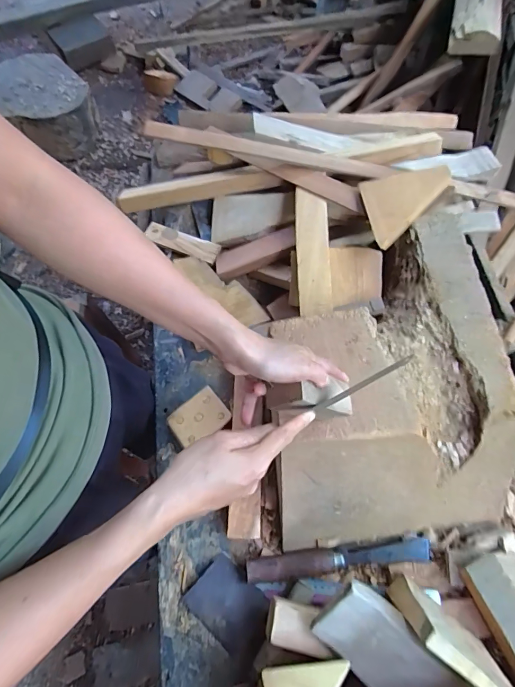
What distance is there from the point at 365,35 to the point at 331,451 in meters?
1.687

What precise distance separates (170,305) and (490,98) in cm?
156.2

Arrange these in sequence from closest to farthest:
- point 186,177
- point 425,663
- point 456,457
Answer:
point 425,663
point 456,457
point 186,177

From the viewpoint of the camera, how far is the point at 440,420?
1.744 ft

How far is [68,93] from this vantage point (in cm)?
149.9

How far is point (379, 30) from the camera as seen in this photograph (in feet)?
4.815

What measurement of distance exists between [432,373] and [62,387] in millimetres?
455

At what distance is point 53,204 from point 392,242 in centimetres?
49.7

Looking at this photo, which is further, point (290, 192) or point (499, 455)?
point (290, 192)

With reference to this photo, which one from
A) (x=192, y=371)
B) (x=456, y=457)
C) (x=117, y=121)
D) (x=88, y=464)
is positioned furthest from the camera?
(x=117, y=121)

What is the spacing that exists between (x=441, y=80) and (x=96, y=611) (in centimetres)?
200.2

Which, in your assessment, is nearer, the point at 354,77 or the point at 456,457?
the point at 456,457

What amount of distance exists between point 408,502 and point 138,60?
7.079 feet

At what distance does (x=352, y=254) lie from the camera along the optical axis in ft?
2.183

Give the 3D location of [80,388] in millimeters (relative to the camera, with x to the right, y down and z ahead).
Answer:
(-163, 40, 365)

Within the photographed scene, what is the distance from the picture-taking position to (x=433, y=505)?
56.4 cm

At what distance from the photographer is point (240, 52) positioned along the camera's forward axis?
1830 millimetres

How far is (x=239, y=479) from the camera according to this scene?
347mm

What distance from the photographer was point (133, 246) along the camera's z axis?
319mm

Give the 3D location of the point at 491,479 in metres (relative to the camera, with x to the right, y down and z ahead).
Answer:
(0.323, 0.187, 0.554)

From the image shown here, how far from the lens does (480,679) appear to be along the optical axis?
0.415 m

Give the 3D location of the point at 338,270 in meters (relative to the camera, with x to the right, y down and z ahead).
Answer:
(0.135, -0.125, 0.661)

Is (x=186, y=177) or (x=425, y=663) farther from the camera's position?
(x=186, y=177)
